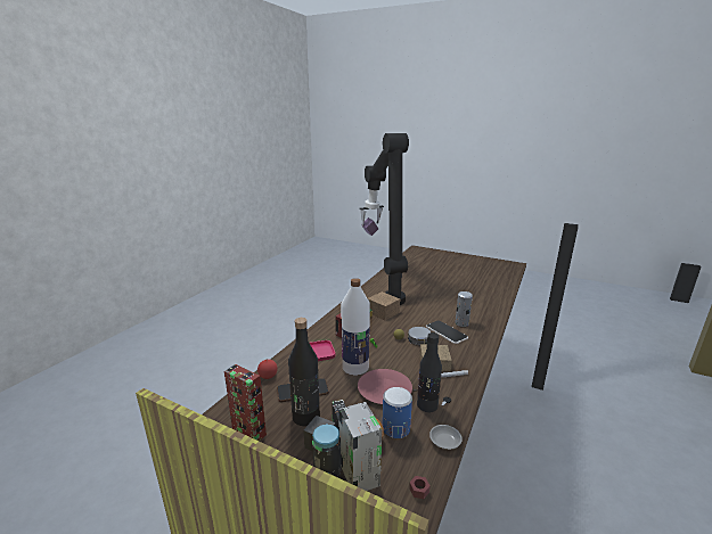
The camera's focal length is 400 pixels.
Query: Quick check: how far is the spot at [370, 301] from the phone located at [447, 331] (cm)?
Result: Going straight from the spot at [370, 301] to the phone located at [447, 331] covers 32.7 cm.
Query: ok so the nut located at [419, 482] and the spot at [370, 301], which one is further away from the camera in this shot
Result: Ranking the nut located at [419, 482] and the spot at [370, 301] by depth, the farther comes out as the spot at [370, 301].
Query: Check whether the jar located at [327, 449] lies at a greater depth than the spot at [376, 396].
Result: no
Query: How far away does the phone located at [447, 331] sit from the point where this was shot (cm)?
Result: By my estimate, the phone located at [447, 331] is 149.1 cm from the camera.
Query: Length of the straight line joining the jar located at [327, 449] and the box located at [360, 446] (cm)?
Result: Straight-line distance, the jar located at [327, 449] to the box located at [360, 446]: 8.5 cm.
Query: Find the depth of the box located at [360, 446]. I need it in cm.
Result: Looking through the camera, the box located at [360, 446] is about 82.3 cm away.
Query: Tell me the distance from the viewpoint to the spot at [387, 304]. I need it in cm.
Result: The camera is separated from the spot at [387, 304] by 157.5 cm.
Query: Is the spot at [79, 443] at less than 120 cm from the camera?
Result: no
